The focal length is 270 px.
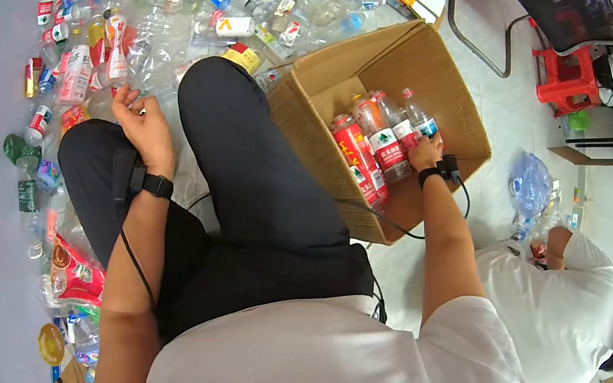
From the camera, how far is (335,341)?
18.9 centimetres

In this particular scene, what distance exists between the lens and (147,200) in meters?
0.298

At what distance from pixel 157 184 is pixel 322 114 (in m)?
0.615

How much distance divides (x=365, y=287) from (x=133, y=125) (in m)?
0.404

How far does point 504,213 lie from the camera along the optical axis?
3.811 feet

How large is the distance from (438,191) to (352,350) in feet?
1.179

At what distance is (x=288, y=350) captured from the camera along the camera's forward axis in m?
0.184

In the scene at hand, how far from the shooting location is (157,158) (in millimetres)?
305

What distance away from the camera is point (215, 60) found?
1.175ft

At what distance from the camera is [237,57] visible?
67.1 centimetres

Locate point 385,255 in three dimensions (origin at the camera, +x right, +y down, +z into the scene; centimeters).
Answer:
(29.5, 24.0, 95.8)

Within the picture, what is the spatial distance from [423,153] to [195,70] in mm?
475

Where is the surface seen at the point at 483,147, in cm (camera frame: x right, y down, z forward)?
(43.4, -10.2, 55.1)

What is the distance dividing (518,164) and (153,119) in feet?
5.311

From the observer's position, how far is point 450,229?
0.366m

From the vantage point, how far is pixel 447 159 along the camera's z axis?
1.616 feet

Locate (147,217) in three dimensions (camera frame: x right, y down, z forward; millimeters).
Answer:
(-198, 34, 295)
